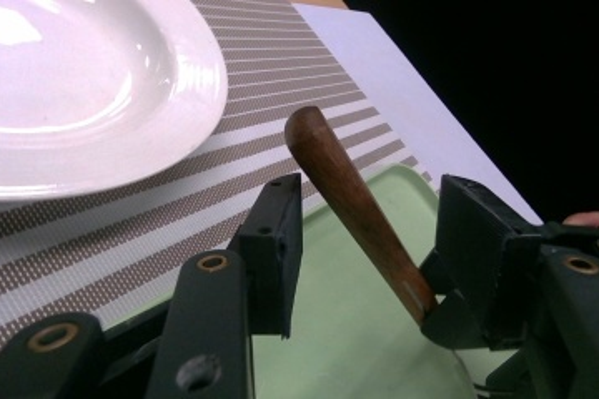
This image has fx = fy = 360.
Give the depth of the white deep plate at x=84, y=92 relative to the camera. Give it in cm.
Around 19.6 cm
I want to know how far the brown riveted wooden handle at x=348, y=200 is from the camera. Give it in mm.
Around 103 mm
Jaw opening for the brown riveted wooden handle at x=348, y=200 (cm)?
Around 1.1 cm
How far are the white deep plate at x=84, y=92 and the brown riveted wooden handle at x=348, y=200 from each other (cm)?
Around 17.9 cm
